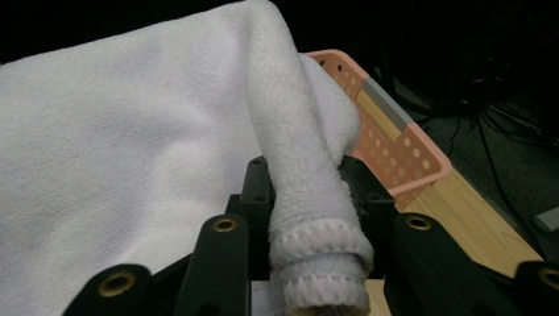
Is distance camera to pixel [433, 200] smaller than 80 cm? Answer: Yes.
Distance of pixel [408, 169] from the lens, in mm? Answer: Approximately 295 mm.
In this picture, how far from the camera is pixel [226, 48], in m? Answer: 0.175 m, roughly.
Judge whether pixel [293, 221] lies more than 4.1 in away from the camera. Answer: No.
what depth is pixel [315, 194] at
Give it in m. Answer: Maybe 0.078 m.
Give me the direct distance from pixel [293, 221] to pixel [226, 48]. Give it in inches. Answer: Straight line: 5.4 in.
